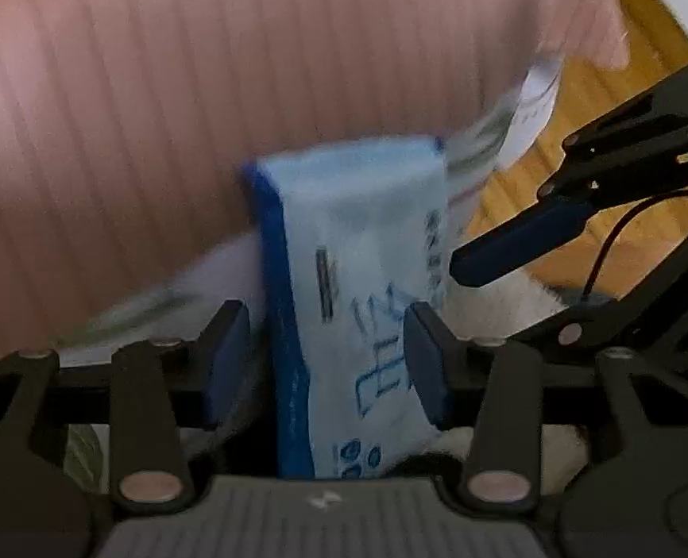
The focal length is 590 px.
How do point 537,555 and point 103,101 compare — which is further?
point 103,101

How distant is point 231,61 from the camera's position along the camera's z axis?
5.58 inches

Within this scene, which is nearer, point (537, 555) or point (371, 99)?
point (537, 555)

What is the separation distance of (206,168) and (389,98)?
0.069 m

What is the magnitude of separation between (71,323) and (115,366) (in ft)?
0.149

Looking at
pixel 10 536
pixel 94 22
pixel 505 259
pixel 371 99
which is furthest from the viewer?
pixel 505 259

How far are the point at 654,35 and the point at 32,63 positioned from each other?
5.617 ft

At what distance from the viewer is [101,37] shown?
0.391ft

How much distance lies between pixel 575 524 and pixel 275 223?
0.364 ft

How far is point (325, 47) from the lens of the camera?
15.9 centimetres

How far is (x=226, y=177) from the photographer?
0.149 meters

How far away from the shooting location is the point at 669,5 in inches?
51.99

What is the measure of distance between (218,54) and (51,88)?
4.5cm

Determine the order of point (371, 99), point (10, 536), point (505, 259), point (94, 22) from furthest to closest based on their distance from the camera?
point (505, 259), point (371, 99), point (94, 22), point (10, 536)

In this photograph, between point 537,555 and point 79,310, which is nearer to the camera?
point 537,555

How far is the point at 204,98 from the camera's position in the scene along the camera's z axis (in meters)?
0.139

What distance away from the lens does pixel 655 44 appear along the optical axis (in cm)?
141.4

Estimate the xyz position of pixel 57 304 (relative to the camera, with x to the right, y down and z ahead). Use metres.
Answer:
(-0.066, 0.008, 0.126)

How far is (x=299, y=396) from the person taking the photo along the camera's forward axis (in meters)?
0.160

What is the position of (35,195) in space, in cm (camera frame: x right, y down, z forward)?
(-6.7, -1.6, 11.5)

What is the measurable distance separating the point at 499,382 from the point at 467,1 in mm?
156

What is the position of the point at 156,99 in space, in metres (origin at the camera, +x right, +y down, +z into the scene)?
(-0.044, -0.042, 0.131)

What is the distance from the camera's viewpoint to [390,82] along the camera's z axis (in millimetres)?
180
